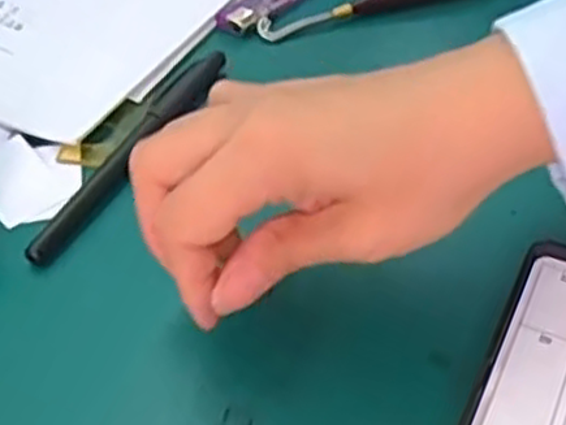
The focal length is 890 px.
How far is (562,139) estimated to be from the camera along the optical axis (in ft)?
0.840

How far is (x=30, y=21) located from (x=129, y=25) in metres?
0.050

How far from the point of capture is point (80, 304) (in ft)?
1.108

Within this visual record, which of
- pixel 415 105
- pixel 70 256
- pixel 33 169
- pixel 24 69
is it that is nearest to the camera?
pixel 415 105

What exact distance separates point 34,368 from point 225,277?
0.082m

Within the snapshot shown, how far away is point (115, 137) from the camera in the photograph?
1.320 ft

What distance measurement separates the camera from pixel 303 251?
287mm

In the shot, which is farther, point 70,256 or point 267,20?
point 267,20

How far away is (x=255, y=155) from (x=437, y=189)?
5.6cm

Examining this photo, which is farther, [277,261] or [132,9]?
[132,9]

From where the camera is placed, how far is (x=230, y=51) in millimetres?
446

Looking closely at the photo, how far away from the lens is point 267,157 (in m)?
0.262

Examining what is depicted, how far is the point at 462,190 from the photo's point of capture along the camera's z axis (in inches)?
10.47

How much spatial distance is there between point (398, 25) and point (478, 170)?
8.18 inches

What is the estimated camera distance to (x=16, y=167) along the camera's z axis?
39.0 cm

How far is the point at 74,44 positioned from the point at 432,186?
26.4 cm

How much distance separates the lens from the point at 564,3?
26.7 cm

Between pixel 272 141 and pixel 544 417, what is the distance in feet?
0.400

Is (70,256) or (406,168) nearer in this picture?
(406,168)

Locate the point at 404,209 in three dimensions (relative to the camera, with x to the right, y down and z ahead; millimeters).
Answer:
(36, -1, 266)

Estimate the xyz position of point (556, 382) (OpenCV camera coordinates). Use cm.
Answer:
(8.9, 5.5, 28.7)

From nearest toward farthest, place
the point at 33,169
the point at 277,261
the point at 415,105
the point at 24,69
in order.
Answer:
the point at 415,105 → the point at 277,261 → the point at 33,169 → the point at 24,69

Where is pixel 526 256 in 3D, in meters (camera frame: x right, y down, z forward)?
(0.090, 0.016, 0.324)
